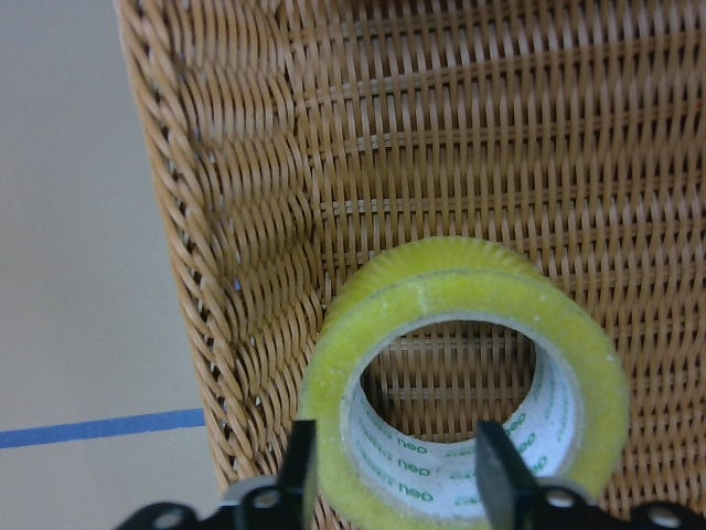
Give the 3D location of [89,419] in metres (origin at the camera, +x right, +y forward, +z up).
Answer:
(-0.153, 0.291, -0.088)

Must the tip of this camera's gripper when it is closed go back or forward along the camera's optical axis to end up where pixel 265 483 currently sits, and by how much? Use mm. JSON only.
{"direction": "back", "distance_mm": 41}

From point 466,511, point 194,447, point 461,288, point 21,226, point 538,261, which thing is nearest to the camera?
point 461,288

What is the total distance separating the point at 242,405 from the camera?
176 mm

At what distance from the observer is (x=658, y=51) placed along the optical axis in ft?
0.66

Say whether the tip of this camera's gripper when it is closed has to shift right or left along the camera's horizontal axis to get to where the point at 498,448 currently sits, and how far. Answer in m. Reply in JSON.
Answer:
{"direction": "right", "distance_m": 0.026}

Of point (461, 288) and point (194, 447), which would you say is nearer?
point (461, 288)

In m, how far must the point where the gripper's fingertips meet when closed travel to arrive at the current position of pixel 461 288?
0.06

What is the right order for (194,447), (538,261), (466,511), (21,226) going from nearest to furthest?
1. (466,511)
2. (538,261)
3. (21,226)
4. (194,447)

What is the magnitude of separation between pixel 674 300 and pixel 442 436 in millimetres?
122

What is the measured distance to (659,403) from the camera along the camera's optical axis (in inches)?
9.27

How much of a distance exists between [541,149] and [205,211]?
14.0 centimetres

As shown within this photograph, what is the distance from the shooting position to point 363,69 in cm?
21.3

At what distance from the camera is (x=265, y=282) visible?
195mm

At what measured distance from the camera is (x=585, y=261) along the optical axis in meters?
0.22

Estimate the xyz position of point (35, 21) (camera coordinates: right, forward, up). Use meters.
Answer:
(-0.151, 0.238, 0.114)

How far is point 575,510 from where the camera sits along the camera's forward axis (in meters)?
0.11

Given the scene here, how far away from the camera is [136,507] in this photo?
30.2 centimetres

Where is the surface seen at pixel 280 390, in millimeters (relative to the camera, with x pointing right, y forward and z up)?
(-31, 203, -50)

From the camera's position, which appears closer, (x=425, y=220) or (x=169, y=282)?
(x=425, y=220)

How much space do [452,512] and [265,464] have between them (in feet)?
0.26

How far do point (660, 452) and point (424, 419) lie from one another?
0.11 metres

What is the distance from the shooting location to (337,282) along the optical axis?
0.24 m

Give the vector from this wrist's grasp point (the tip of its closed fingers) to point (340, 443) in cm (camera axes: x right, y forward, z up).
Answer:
(-1.8, 2.8, -0.8)

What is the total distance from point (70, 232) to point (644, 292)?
0.28 metres

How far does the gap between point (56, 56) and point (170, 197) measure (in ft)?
0.46

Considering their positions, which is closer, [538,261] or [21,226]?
[538,261]
